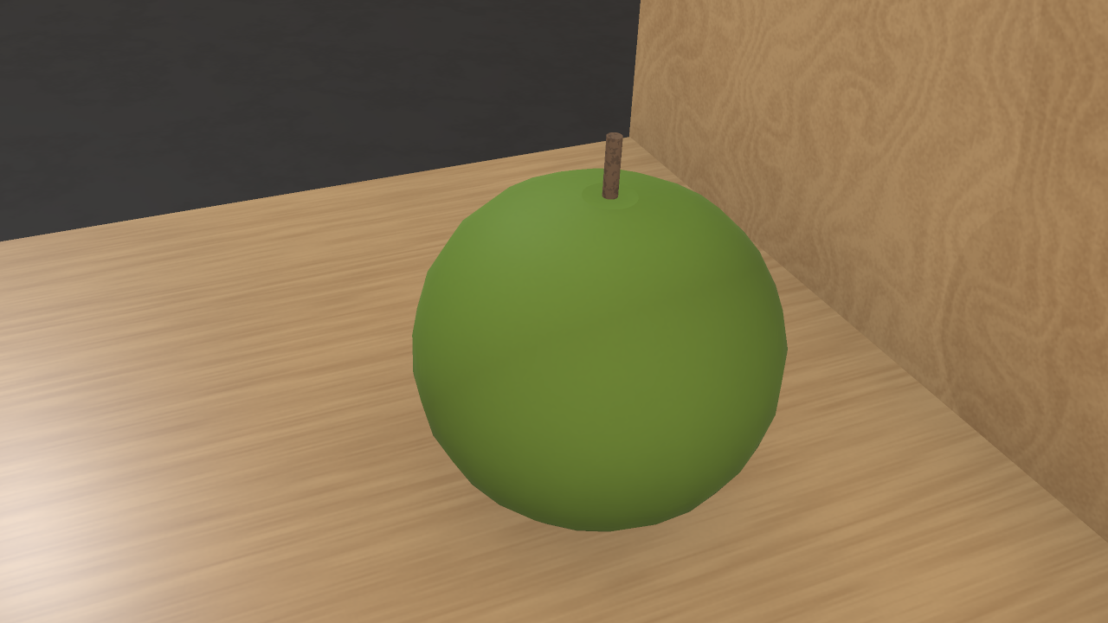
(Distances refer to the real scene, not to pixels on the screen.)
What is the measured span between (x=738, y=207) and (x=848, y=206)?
4.3 cm

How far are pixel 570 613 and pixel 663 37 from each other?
0.563ft

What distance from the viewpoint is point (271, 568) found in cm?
19.8

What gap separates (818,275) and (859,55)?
0.052m

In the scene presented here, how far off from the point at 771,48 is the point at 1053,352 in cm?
9.6

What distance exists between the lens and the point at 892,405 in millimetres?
243

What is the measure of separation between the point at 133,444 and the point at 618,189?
0.336ft

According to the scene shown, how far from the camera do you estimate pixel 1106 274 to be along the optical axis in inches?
7.90

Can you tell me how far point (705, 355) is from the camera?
7.01 inches

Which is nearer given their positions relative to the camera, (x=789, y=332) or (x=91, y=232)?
(x=789, y=332)

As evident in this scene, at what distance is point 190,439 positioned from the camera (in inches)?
8.85

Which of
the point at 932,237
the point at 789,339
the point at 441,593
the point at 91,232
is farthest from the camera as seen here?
the point at 91,232

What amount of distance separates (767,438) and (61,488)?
128 millimetres

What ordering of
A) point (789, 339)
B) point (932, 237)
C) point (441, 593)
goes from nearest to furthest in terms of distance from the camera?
point (441, 593), point (932, 237), point (789, 339)

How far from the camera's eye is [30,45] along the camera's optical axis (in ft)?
3.694

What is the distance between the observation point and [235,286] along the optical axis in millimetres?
269

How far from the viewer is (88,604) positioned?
19.0 cm

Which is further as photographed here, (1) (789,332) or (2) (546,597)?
(1) (789,332)

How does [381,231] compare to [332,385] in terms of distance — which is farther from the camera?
[381,231]

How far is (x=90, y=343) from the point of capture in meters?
0.248

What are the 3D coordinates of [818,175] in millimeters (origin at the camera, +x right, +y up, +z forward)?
(58, 30, 267)

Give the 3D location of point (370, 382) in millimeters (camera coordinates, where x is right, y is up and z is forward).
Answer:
(-36, -14, 242)

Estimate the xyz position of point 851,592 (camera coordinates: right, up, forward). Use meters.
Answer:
(0.048, -0.046, 0.200)
